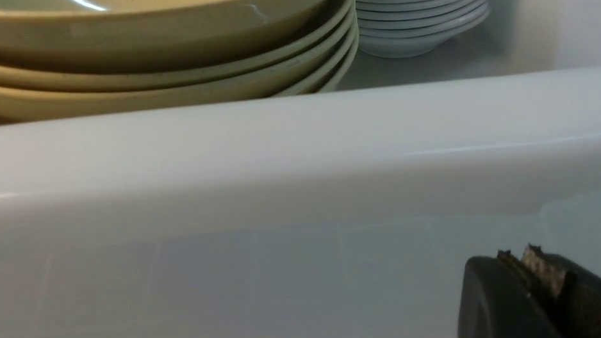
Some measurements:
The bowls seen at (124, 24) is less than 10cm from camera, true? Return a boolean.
false
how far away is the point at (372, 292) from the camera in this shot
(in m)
0.179m
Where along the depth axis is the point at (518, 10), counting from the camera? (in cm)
39.7cm
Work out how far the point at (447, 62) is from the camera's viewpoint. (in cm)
42.1cm
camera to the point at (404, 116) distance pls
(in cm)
13.7cm
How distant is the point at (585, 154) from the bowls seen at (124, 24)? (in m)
0.145m
